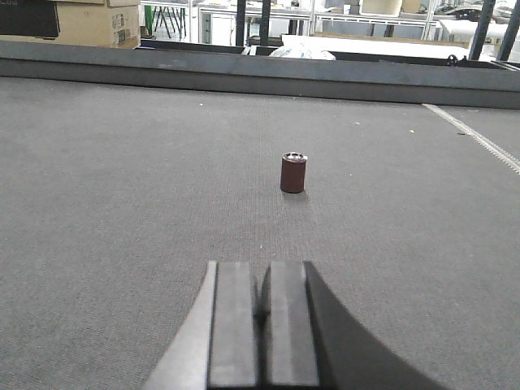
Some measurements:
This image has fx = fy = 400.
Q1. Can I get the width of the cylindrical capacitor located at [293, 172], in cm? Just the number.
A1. 2.7

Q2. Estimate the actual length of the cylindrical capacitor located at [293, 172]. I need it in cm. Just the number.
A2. 4.8

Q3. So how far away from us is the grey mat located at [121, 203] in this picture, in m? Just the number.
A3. 0.430

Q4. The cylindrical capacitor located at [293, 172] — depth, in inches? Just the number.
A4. 18.4

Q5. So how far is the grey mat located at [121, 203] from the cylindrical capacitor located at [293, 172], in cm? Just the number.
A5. 19.4

